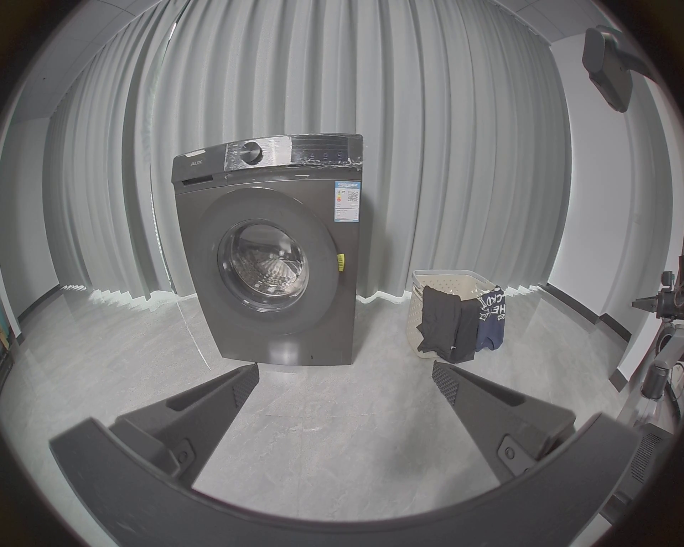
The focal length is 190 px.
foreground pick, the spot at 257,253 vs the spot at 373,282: the spot at 257,253
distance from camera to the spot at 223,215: 45.2 cm
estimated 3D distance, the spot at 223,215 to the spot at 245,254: 15.5 cm
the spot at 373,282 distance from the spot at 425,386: 71.8 cm
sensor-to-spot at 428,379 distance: 66.6 cm
